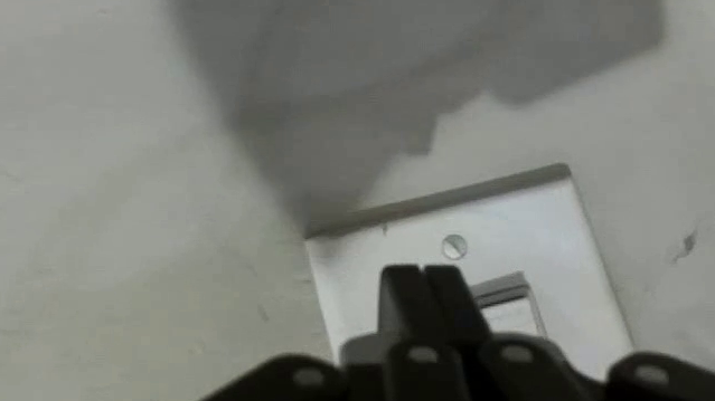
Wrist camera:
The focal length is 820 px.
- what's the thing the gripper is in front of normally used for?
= turning lights on and off
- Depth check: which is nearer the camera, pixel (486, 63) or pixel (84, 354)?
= pixel (84, 354)
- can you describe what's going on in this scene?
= a dark gripper is reaching in from the bottom towards a light switch with a pale cover plate. the plate sits tilted on a plain, slightly scuffed greyish surface. a big soft shadow falls across the upper part of the view.
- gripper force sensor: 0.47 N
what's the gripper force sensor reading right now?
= 0.47 N
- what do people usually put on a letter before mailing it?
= a stamp
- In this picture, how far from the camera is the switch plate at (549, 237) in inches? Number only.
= 9.4
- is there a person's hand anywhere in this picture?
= no, there's no hand in view.
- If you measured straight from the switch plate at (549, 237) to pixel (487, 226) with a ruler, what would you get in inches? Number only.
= 0.7
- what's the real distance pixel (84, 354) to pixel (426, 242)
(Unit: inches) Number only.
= 3.9
